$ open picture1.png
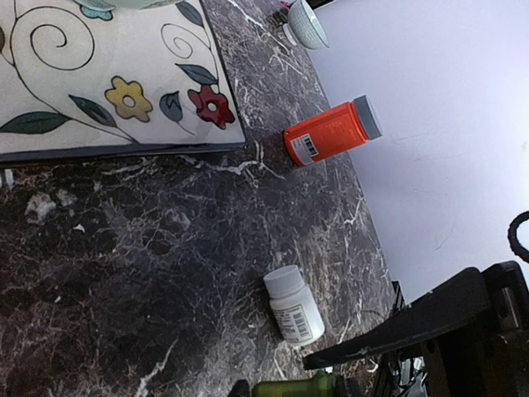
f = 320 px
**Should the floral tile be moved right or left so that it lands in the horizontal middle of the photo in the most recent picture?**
right

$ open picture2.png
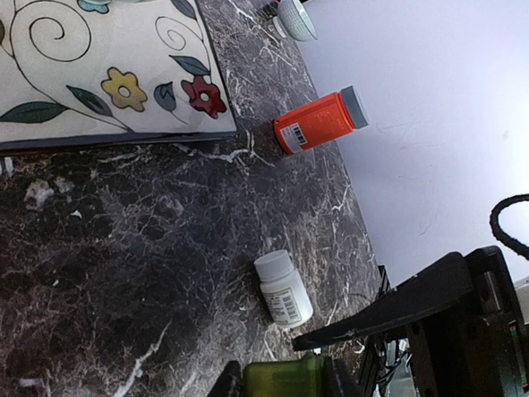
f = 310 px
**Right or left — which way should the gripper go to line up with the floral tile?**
left

